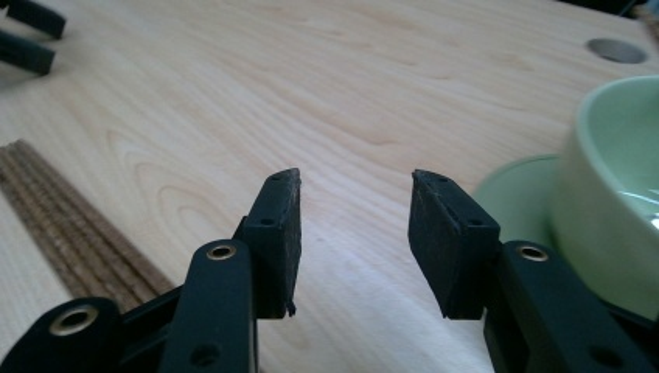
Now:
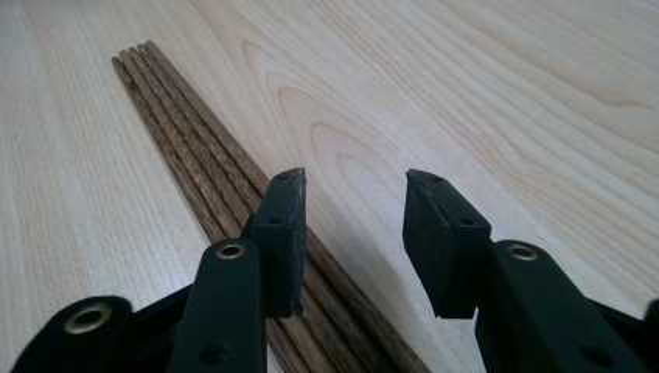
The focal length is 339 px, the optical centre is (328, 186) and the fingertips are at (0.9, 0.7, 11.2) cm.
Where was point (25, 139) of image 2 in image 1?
out of view
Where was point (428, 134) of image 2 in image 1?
[248, 182]
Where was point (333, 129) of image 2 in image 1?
[177, 189]
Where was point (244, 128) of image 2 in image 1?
[104, 198]
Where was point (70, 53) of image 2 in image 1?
out of view
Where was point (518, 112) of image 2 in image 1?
[314, 158]
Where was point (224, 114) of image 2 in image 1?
[87, 190]
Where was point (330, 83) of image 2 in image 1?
[177, 155]
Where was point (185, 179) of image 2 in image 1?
[47, 245]
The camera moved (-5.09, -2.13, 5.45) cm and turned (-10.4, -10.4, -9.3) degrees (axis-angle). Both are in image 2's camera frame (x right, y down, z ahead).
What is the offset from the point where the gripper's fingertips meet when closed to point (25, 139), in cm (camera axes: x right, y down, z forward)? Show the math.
In image 1: out of view, so can't triangulate
Depth ≈ 16.1 cm
Right of the camera ≈ -14.6 cm
Down from the camera ≈ -2.3 cm
Offset = (right, down, depth) - fingertips = (-14.6, -2.3, 16.1) - (0.9, 0.7, 11.2) = (-15.5, -3.0, 4.9) cm
Between the fingers? no
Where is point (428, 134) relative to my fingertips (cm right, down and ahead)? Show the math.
In image 1: (248, 182)
Lens distortion: small
Corrected for the turn = (248, 182) rotated by (10.4, 10.4, 9.3) degrees = (317, 113)
Disparity in x = 317 - 428 = -111 px
Pixels from centre = 317 - 328 = -11 px
Depth = (focal length * move right - pixels from centre * move ahead) / disparity = (339 * (-5.09) - (-11) * 5.45) / (-111) = (-1725.51 - (-59.95)) / (-111) = -1665.56 / (-111) = 15.0 cm
Right of the camera = (x - centre x) * depth / focal length = (428 - 328) * 15.0 / 339 = 4.4 cm
Down from the camera = (y - centre y) * depth / focal length = (134 - 186) * 15.0 / 339 = -2.3 cm
Offset = (right, down, depth) - fingertips = (4.4, -2.3, 15.0) - (0.9, 0.7, 11.2) = (3.5, -3.0, 3.8) cm
Between the fingers? no
